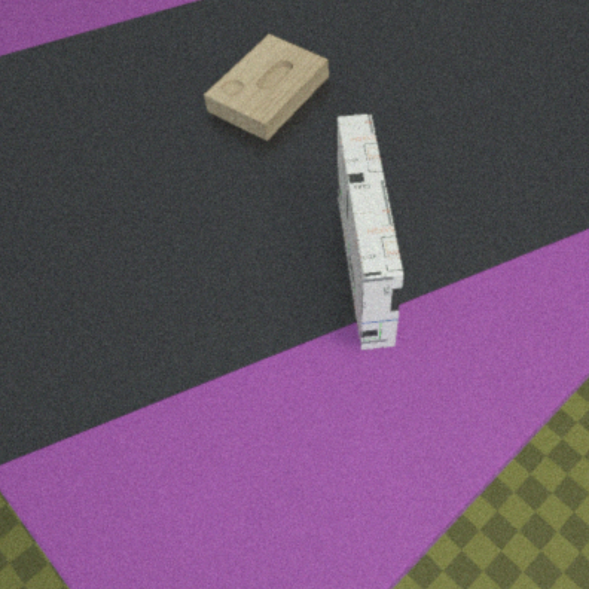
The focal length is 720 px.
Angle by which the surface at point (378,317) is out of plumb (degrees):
0
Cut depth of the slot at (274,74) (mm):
7
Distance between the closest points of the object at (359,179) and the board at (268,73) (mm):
84
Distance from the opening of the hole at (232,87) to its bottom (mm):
4
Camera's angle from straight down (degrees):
32
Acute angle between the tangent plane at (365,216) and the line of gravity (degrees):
90
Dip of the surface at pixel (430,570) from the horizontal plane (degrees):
0
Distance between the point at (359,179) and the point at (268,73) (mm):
203
